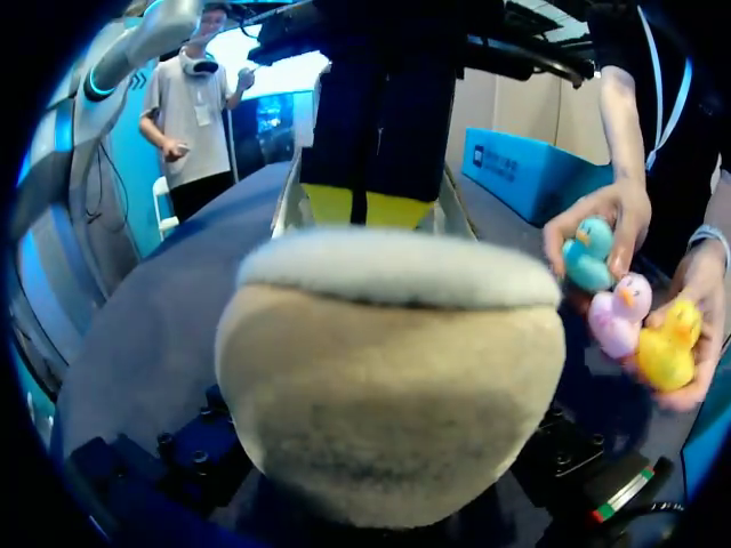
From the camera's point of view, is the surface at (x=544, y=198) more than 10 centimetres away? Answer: Yes
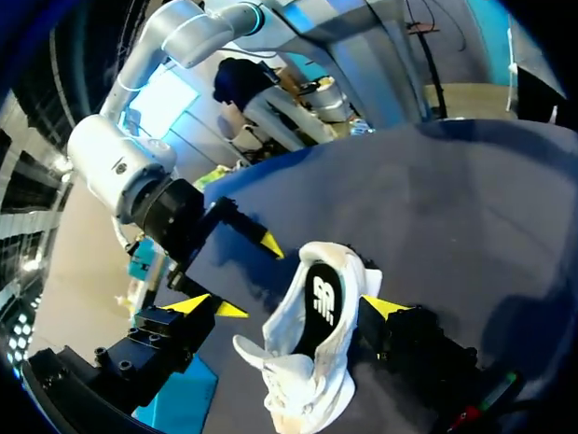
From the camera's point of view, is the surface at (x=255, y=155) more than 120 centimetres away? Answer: Yes
